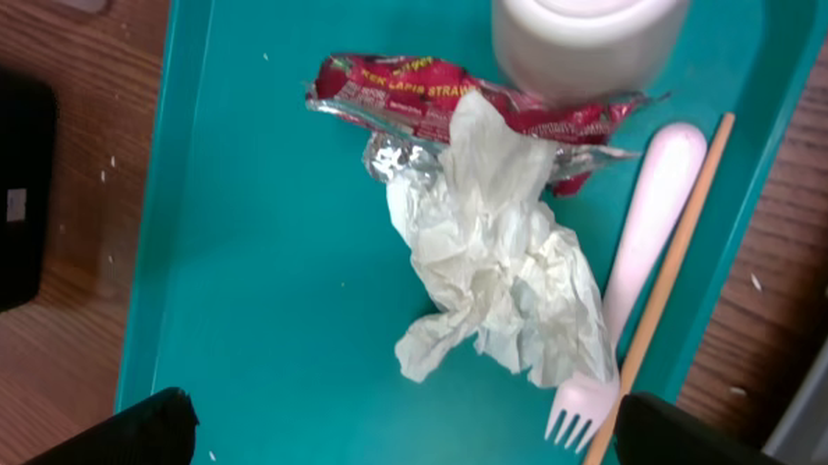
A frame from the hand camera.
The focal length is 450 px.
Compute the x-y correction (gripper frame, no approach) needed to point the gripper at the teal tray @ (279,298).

75 millimeters left, 67 millimeters down

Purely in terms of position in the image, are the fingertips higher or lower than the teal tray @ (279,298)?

lower

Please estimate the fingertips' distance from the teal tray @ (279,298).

188 millimeters

